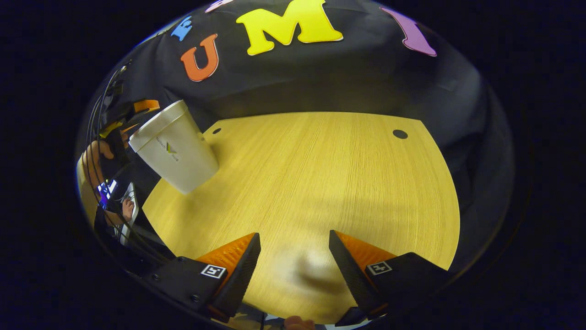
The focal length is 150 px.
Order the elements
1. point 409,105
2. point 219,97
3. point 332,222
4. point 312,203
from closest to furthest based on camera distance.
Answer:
1. point 332,222
2. point 312,203
3. point 409,105
4. point 219,97

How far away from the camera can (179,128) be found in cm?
28.7

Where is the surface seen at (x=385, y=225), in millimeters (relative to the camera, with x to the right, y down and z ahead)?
(185, 129, 236)

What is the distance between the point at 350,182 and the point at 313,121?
12.62 inches

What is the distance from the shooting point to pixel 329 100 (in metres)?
0.509

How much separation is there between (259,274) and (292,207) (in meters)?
0.185

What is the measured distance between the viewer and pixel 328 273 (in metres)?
0.201

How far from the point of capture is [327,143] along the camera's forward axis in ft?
1.418

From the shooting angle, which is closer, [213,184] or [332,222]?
[332,222]

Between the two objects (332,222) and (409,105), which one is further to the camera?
(409,105)

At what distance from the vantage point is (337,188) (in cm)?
32.3

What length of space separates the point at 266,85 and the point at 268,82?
20mm

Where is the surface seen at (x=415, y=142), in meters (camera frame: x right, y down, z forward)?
(0.401, -0.100, 0.353)

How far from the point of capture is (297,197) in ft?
1.080

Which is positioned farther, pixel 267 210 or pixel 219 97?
pixel 219 97

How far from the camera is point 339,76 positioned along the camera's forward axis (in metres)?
0.401

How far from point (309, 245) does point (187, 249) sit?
34.2cm

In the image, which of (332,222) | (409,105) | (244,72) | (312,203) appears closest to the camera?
(332,222)

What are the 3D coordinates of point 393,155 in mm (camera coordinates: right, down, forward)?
(279, -43, 344)

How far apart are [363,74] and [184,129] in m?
0.586

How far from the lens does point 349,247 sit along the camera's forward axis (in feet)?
0.345

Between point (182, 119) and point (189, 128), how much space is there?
40 mm

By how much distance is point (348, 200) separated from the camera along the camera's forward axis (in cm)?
29.7
